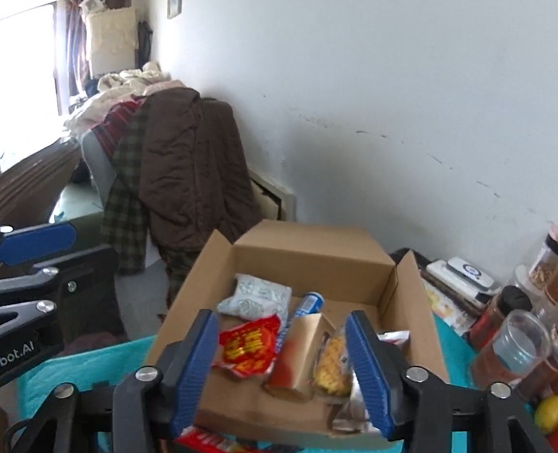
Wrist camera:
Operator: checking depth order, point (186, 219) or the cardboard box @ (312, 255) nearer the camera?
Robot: The cardboard box @ (312, 255)
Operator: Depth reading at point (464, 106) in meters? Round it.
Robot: 0.41 metres
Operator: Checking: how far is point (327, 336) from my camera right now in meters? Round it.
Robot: 0.33 metres
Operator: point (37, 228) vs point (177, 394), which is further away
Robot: Point (37, 228)
